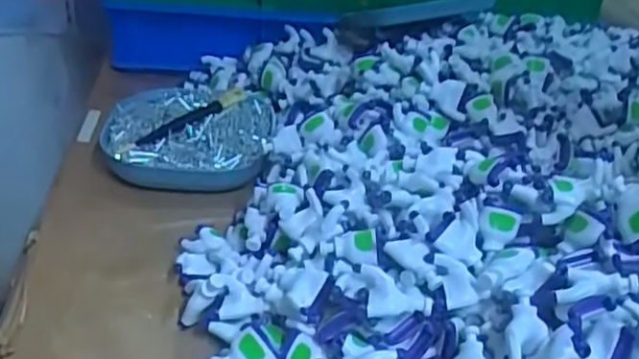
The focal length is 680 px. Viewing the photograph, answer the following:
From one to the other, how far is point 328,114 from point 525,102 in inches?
7.36

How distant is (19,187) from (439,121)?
0.860 meters

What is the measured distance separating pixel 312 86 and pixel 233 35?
5.02 inches

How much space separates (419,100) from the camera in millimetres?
565

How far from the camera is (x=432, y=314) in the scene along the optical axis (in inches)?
15.10

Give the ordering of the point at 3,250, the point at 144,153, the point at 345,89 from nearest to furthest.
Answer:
the point at 144,153, the point at 345,89, the point at 3,250

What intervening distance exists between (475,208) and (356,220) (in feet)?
0.255

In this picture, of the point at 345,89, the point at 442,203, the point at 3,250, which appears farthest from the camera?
the point at 3,250

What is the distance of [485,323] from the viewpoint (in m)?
0.388

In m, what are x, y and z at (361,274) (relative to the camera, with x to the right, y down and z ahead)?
(0.024, 0.055, 0.393)

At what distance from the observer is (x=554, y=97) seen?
628 mm

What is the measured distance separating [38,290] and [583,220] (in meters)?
0.349

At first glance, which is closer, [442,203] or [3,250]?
[442,203]

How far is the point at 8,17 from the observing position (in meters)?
0.979

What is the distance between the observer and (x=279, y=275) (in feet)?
1.383

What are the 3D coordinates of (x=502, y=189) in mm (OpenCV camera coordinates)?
(116, 6, 429)

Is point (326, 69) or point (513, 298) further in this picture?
point (326, 69)

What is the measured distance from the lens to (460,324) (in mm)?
391

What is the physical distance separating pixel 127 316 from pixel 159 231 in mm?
88

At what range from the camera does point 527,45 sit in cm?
62.7

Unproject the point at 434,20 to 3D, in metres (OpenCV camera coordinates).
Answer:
(0.107, -0.148, 0.632)

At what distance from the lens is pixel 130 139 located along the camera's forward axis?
586 millimetres

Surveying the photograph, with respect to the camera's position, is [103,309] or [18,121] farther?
[18,121]
